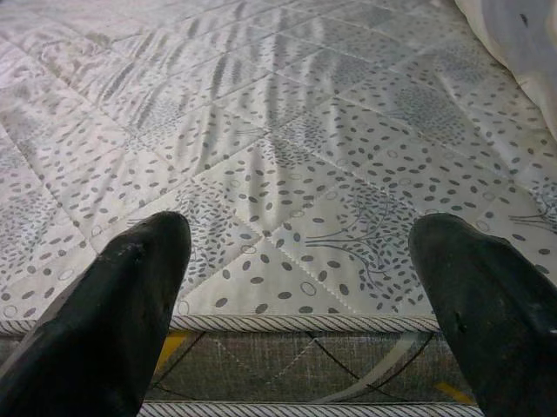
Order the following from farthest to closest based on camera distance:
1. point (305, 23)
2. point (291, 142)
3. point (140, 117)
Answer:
point (305, 23) > point (140, 117) > point (291, 142)

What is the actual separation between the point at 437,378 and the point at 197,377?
0.154 meters

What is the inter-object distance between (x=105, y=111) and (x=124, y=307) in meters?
0.425

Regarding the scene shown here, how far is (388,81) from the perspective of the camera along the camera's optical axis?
42.1cm

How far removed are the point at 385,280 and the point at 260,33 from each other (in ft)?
1.524

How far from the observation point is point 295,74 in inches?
17.65

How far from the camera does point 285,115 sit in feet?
1.260

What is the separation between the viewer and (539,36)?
1.177 ft

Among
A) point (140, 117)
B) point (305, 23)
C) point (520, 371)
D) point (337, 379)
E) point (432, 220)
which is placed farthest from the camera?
point (305, 23)

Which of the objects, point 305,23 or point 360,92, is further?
point 305,23

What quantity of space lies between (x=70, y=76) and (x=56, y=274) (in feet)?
1.201

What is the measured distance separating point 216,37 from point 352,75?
24.8cm

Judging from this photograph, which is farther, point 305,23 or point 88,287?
point 305,23

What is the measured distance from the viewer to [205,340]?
22.5cm

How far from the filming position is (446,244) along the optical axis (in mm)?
83

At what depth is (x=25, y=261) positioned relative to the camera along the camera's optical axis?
27.4cm

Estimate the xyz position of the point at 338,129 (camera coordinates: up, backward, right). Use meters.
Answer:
(0.079, -0.357, 0.059)

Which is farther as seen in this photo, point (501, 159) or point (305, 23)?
point (305, 23)

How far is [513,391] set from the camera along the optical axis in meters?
0.061

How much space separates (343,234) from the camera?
264 mm

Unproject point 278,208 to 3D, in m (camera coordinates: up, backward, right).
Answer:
(-0.001, -0.287, -0.001)

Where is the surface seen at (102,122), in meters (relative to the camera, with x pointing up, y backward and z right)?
(0.097, -0.407, -0.205)

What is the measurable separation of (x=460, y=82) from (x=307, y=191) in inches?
10.46
